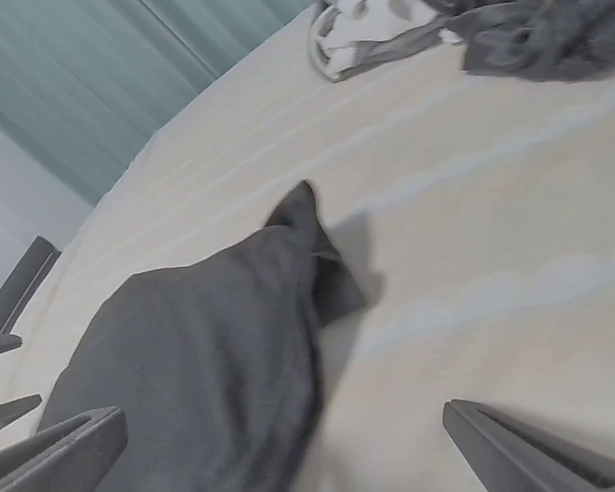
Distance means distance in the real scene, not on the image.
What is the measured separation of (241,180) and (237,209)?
2.01 inches

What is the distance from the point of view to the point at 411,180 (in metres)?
0.18

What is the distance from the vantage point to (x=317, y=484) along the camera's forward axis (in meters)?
0.11

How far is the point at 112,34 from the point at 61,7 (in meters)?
0.32

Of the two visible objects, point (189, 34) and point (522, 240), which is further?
point (189, 34)

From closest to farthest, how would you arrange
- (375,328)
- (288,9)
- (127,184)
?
(375,328), (127,184), (288,9)

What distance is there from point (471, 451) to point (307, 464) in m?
0.07

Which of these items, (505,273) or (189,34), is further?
(189,34)

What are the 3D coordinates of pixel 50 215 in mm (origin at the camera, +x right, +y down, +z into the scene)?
(-1846, -216, 2107)

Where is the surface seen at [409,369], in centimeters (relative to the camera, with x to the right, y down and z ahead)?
(3.7, 4.4, 12.0)

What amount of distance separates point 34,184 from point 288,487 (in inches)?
110.21

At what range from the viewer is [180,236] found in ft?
1.18

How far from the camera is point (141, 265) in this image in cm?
39.3

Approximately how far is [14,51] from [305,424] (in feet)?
7.73

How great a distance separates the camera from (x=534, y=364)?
0.09 meters

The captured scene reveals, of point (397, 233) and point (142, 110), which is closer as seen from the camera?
point (397, 233)

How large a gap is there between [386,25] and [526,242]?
23.3 centimetres

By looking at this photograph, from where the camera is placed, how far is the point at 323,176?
0.788 ft

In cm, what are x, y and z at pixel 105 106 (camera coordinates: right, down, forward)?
(-111.4, -77.8, 166.1)

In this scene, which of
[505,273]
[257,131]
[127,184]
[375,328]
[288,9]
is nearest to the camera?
[505,273]

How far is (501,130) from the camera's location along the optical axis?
157mm

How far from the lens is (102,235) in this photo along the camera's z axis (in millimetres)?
732

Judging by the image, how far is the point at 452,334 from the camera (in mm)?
117
